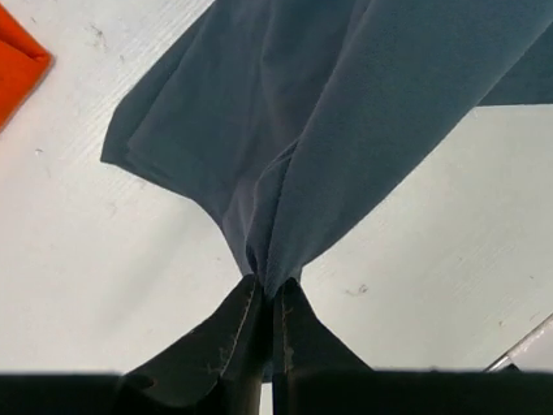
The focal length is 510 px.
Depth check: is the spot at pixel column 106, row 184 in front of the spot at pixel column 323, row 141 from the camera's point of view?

No

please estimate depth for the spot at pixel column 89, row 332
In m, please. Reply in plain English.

About 0.417 m.

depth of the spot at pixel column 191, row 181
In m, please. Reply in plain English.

0.376 m from the camera.

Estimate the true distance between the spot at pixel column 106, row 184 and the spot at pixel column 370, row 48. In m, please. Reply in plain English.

approx 0.277 m

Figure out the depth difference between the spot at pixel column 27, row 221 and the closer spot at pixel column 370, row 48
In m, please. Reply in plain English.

I'd say 0.231 m.

